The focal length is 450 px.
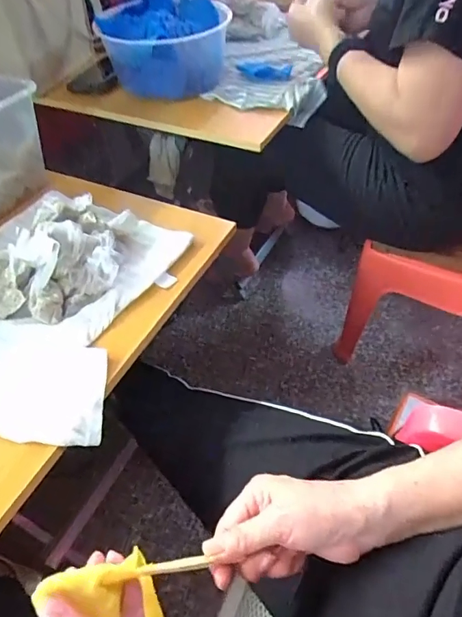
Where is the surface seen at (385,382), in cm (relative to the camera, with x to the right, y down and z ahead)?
(35.0, 16.8, 100.5)

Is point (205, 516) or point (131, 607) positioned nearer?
point (131, 607)

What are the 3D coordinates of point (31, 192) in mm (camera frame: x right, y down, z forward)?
(-304, -178, 693)

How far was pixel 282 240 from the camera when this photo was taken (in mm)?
1275

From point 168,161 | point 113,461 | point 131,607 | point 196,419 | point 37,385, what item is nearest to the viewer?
point 131,607

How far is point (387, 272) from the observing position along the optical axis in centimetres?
80.6

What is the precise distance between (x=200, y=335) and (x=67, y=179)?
20.32 inches

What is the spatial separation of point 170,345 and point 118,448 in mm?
319

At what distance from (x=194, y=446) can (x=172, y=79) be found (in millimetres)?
613

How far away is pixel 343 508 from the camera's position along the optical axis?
0.317m

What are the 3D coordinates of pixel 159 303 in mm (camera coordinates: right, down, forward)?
(-84, -6, 529)

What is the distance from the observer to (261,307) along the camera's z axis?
1.167 m

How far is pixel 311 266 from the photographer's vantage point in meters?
1.281

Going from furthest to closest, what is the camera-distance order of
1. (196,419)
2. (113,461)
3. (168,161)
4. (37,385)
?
(168,161), (113,461), (196,419), (37,385)

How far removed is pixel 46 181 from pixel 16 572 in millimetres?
613

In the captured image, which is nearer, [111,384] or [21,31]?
[111,384]

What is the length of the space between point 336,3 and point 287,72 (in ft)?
0.453

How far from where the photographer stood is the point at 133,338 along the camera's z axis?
49.3cm

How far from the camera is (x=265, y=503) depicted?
1.095 feet

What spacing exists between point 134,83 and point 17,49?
195 millimetres

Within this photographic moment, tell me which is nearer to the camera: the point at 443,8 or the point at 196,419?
the point at 443,8

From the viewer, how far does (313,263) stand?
1282mm

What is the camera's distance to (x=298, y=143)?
0.827 m
